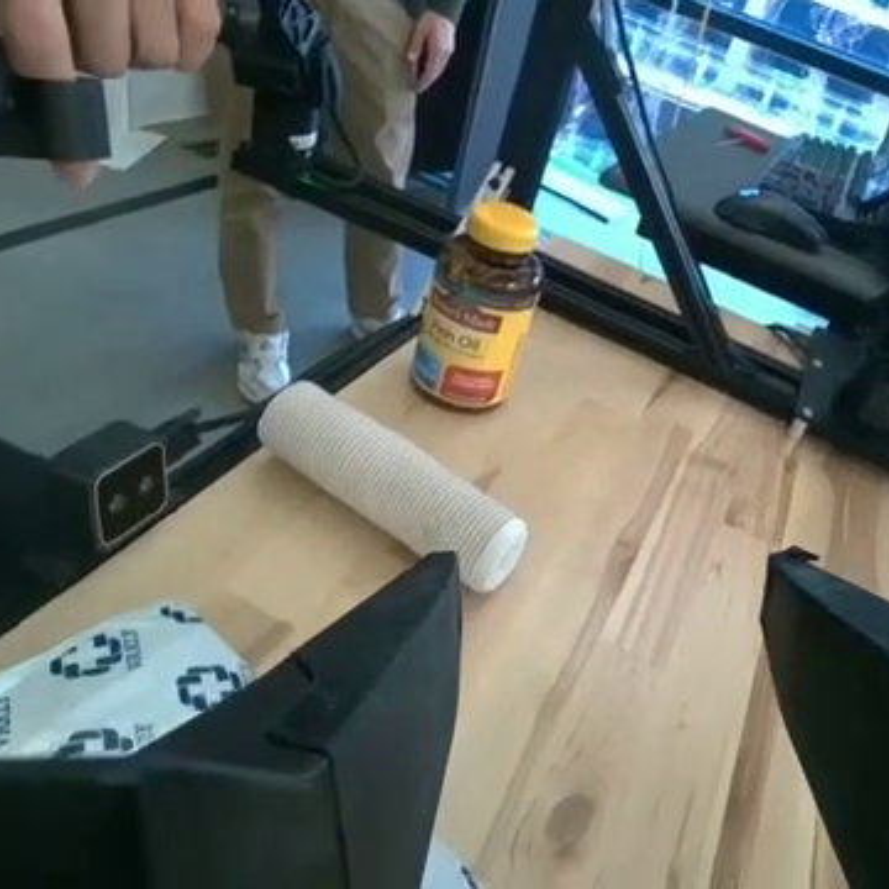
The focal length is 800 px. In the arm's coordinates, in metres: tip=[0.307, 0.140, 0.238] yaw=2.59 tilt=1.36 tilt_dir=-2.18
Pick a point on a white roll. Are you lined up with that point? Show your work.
White roll: pixel (354, 458)
Where the gripper would land, going straight down: below the image
Offset right in the image ≈ -0.069 m
Offset up in the image ≈ 0.282 m
Image right, in the arm's axes = (cos(yaw), sin(yaw)) = (cos(2.59), sin(2.59)) = (-0.852, 0.524)
Image up, in the arm's axes = (-sin(yaw), cos(yaw)) = (-0.524, -0.852)
Move = offset right · image right + offset up · image up = -0.069 · (-0.852, 0.524) + 0.282 · (-0.524, -0.852) = (-0.089, -0.276) m
New position = tip + move = (0.307, 0.140) + (-0.089, -0.276) = (0.218, -0.136) m
Length of the move = √((-0.089)² + (-0.276)²) = 0.290 m
Lined up (within 0.02 m)? 0.290 ≥ 0.02, so no
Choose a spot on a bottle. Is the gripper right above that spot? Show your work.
Bottle: pixel (487, 287)
Where the gripper would land, going straight down: below the image
Offset right in the image ≈ -0.017 m
Offset up in the image ≈ 0.407 m
Image right, in the arm's axes = (cos(yaw), sin(yaw)) = (cos(2.59), sin(2.59)) = (-0.852, 0.524)
Image up, in the arm's axes = (-sin(yaw), cos(yaw)) = (-0.524, -0.852)
Move = offset right · image right + offset up · image up = -0.017 · (-0.852, 0.524) + 0.407 · (-0.524, -0.852) = (-0.199, -0.356) m
New position = tip + move = (0.307, 0.140) + (-0.199, -0.356) = (0.108, -0.216) m
Length of the move = √((-0.199)² + (-0.356)²) = 0.408 m
Lined up (within 0.02 m)? 0.408 ≥ 0.02, so no
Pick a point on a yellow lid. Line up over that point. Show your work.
Yellow lid: pixel (502, 225)
Where the gripper would land, going straight down: below the image
Offset right in the image ≈ -0.017 m
Offset up in the image ≈ 0.422 m
Image right, in the arm's axes = (cos(yaw), sin(yaw)) = (cos(2.59), sin(2.59)) = (-0.852, 0.524)
Image up, in the arm's axes = (-sin(yaw), cos(yaw)) = (-0.524, -0.852)
Move = offset right · image right + offset up · image up = -0.017 · (-0.852, 0.524) + 0.422 · (-0.524, -0.852) = (-0.207, -0.368) m
New position = tip + move = (0.307, 0.140) + (-0.207, -0.368) = (0.100, -0.228) m
Length of the move = √((-0.207)² + (-0.368)²) = 0.422 m
Lined up to begin with (within 0.02 m)? 0.422 ≥ 0.02, so no
